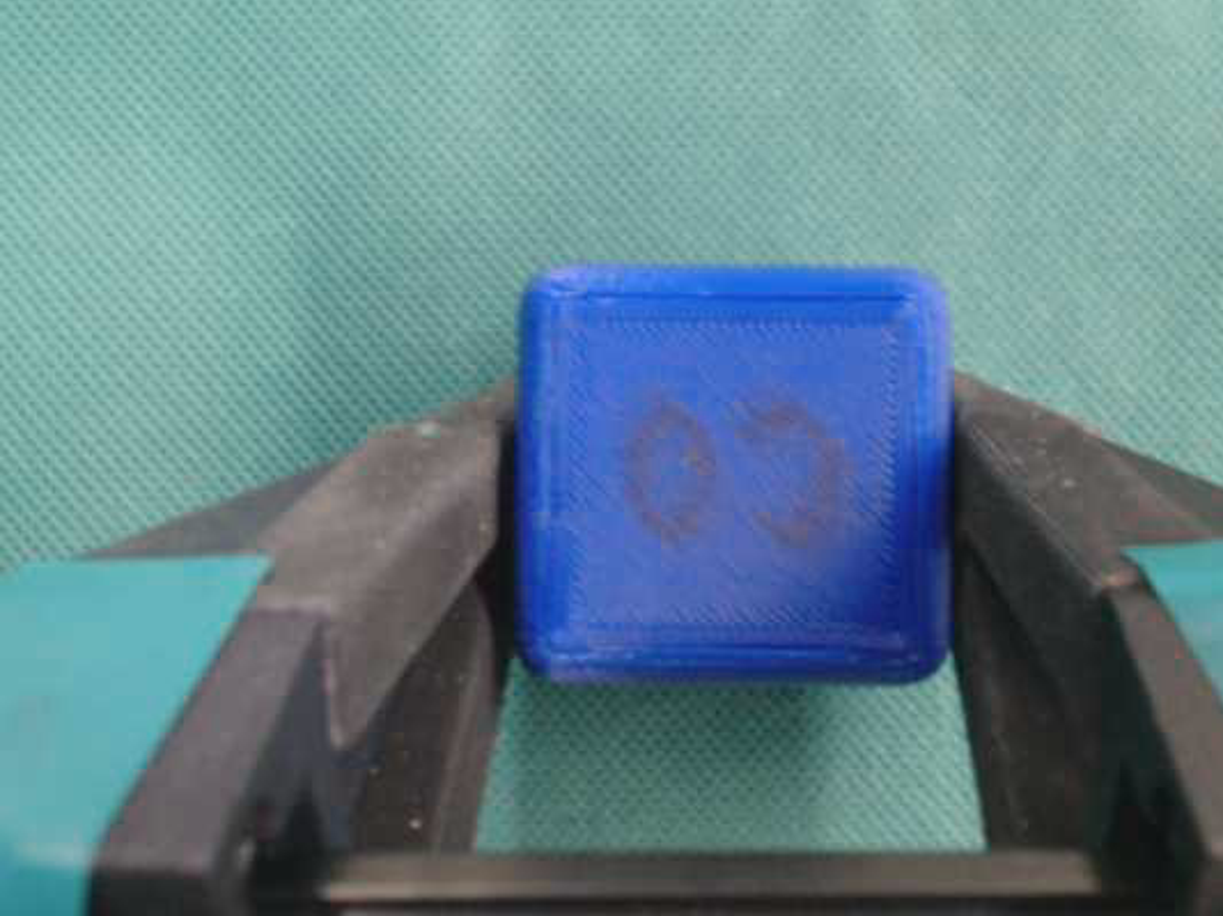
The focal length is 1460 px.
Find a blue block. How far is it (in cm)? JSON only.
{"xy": [735, 471], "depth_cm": 13.3}
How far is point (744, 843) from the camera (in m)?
0.167
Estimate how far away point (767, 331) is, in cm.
13.3
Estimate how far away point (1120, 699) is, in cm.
9.2
